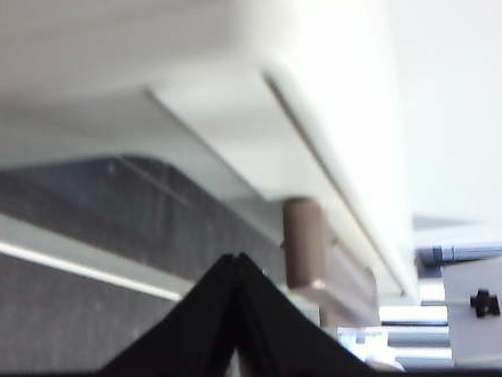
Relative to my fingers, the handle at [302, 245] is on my right.
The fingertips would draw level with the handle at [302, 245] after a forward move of 0.031 metres.
